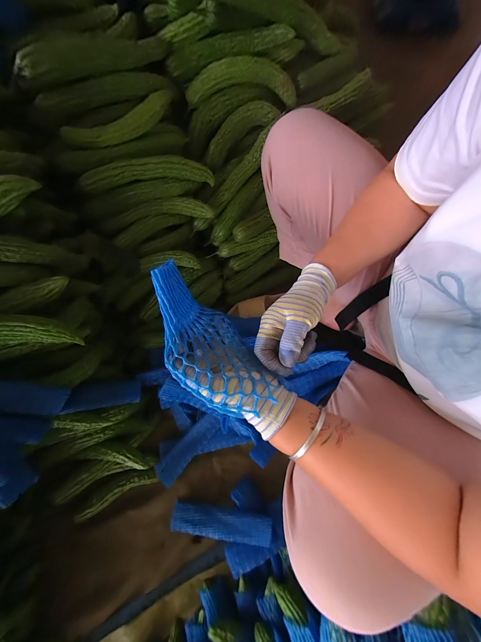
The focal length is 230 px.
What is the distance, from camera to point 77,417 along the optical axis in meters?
0.446

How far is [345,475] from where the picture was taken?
0.727 feet

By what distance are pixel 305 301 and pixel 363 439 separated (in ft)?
0.531

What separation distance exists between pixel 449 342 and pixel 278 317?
0.512 feet

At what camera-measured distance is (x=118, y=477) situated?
0.550m

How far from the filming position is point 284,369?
256mm

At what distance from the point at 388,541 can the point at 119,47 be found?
0.797 m

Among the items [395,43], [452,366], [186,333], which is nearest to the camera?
[452,366]

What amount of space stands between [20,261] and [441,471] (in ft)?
2.030

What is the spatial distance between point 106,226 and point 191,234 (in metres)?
0.195

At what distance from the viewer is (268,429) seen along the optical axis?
0.240 metres

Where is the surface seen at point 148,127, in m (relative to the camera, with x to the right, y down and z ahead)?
(-0.185, -0.389, 0.457)

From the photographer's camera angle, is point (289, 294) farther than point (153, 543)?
No

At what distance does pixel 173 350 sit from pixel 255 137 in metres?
0.585

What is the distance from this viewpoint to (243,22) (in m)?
0.431

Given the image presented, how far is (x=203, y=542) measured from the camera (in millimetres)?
547

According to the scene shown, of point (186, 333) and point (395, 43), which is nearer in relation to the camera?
point (186, 333)

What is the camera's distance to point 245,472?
0.570 m

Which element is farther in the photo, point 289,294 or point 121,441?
point 121,441

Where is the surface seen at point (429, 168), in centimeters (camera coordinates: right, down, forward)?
(19.6, -15.7, 23.4)

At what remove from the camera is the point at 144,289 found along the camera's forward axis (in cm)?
59.0

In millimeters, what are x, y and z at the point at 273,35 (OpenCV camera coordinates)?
(66, -567, 451)

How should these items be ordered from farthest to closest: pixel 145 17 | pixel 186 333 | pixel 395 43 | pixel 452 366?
1. pixel 395 43
2. pixel 145 17
3. pixel 186 333
4. pixel 452 366
